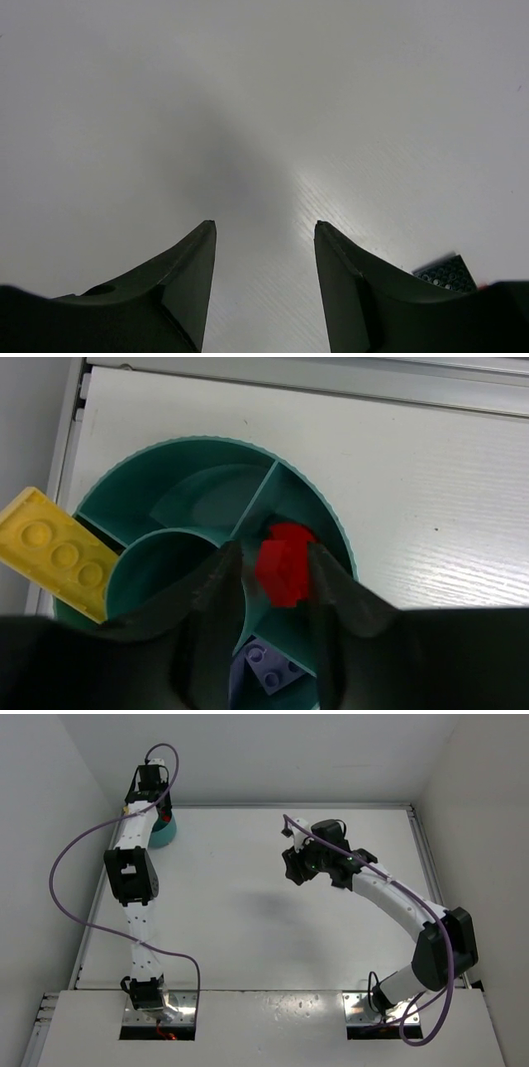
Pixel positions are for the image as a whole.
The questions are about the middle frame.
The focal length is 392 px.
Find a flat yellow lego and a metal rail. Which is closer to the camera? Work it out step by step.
Flat yellow lego: at (48, 551), depth ≈ 17.8 cm
Metal rail: at (347, 362), depth ≈ 29.0 cm
Depths: 17.8 < 29.0
Closer: flat yellow lego
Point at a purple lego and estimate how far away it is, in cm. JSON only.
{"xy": [267, 663], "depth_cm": 22.1}
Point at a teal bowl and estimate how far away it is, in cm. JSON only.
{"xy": [187, 447], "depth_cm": 19.8}
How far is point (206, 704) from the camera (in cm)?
8.0
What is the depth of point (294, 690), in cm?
20.7
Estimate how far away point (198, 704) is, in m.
0.073
